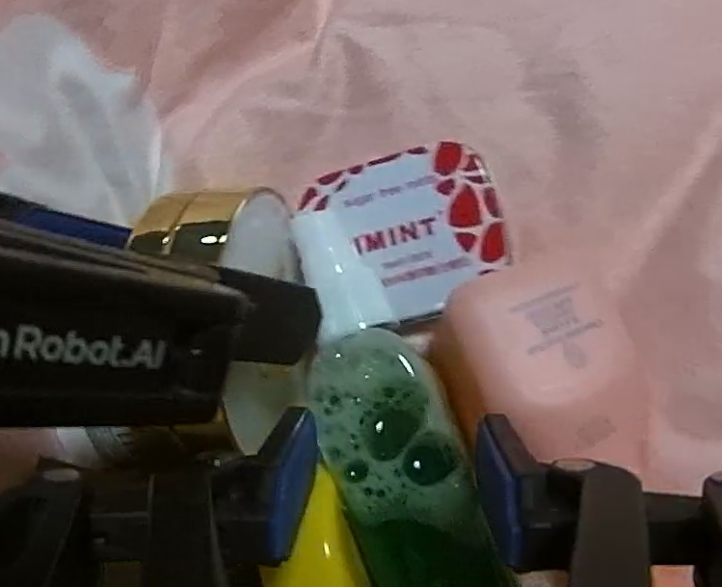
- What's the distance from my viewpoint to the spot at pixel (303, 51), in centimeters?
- Approx. 23.8 cm.
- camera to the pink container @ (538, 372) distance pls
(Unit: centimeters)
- Approx. 16.8 cm.
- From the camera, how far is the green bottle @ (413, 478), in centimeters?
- Approx. 14.1 cm.
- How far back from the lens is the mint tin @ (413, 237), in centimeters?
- Approx. 19.3 cm.
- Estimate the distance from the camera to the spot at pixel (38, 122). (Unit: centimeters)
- Approx. 19.9 cm.
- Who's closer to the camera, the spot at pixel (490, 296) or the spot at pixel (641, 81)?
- The spot at pixel (490, 296).
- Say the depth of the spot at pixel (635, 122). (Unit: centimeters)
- Approx. 21.0 cm.
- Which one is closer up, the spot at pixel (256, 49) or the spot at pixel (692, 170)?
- The spot at pixel (692, 170).
